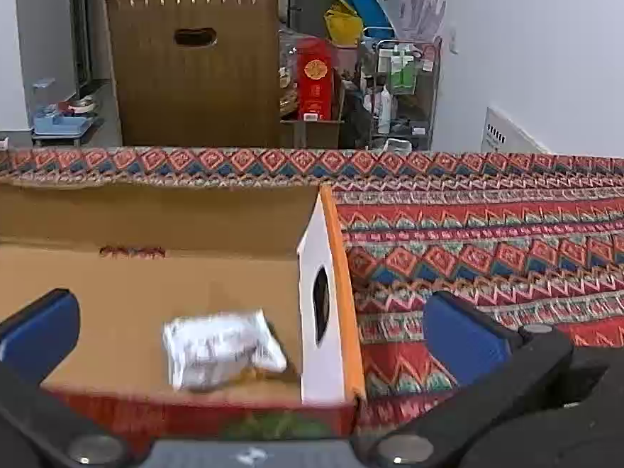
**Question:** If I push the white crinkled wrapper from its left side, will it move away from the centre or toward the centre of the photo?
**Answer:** Toward the centre.

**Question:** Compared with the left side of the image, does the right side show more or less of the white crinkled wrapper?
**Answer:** Less.

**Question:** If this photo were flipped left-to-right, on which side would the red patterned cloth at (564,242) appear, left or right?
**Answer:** Left.

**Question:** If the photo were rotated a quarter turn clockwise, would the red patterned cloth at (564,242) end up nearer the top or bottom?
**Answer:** Bottom.

